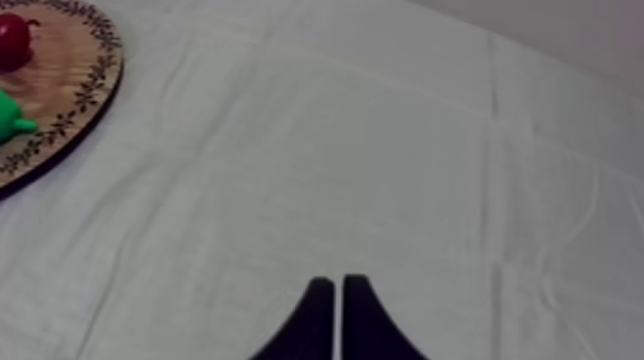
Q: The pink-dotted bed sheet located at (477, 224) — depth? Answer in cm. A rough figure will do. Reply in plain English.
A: The camera can't see the pink-dotted bed sheet from here.
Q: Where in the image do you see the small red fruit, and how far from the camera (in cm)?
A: (9, 40), 36 centimetres
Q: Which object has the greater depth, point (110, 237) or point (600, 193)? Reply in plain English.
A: The more distant is point (600, 193).
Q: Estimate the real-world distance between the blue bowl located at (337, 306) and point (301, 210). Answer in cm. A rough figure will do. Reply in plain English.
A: I can't find the blue bowl in this picture.
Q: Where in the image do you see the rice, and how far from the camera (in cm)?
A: I can't tell, because I don't see any rice.
